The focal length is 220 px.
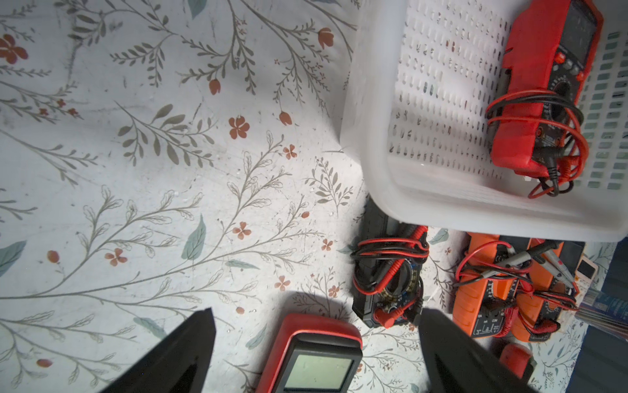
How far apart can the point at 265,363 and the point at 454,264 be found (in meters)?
0.264

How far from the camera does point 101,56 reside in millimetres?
140

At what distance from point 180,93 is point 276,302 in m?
0.182

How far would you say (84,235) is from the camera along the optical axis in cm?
15.0

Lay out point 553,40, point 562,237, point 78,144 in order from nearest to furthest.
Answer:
point 78,144, point 562,237, point 553,40

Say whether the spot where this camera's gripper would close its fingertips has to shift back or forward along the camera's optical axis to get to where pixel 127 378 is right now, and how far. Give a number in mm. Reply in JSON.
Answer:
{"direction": "back", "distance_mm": 33}

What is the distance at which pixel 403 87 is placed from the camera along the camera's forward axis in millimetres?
220

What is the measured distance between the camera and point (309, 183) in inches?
8.06

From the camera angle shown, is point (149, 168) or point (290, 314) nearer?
point (149, 168)

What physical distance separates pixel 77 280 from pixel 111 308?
0.095ft

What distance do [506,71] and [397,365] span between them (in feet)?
1.198

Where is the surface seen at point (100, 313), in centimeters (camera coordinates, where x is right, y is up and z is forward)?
(-15.5, -7.9, 16.0)

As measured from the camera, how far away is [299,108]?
0.627 ft

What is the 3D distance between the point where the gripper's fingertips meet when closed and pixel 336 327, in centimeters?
14.1

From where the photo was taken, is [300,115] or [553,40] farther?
[553,40]

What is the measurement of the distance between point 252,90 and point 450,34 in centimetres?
21.6

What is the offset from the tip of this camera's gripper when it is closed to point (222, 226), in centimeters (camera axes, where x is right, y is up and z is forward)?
(-7.5, 2.8, 8.7)

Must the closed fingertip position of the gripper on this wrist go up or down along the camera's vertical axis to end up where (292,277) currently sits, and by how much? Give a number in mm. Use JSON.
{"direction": "down", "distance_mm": 23}

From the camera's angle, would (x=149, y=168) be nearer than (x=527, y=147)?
Yes

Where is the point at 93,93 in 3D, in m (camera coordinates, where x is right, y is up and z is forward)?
(-0.142, 0.062, 0.141)

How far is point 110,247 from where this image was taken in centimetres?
15.6

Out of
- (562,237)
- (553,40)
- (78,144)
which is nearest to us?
(78,144)

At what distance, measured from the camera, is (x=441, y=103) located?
0.785ft

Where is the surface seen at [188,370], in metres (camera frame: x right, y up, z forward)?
(-0.046, -0.060, 0.082)

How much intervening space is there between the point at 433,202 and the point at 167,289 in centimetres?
20.0

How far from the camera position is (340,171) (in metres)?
0.215

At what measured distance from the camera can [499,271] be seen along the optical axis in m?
0.252
